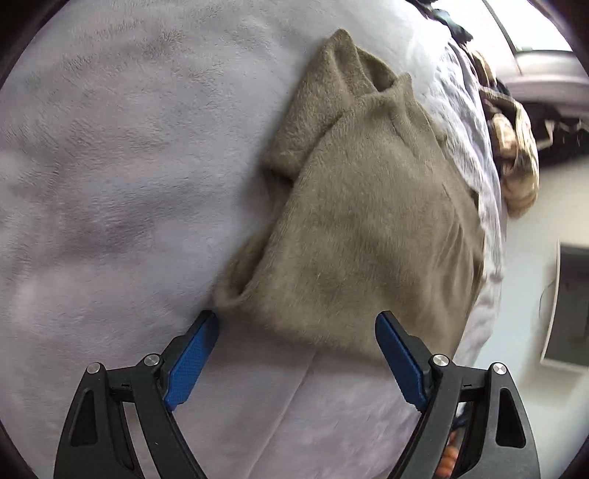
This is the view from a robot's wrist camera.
Query: Checking: how far is the tan fuzzy garment at (361,221) from my camera right now? Don't guess: give "not visible" if it isn't shown.
Result: That's 0.128 metres.
Query: Where in the image can you see a pale plush bed cover? Don't guess: give "not visible" if it isn't shown.
Result: (110,184)
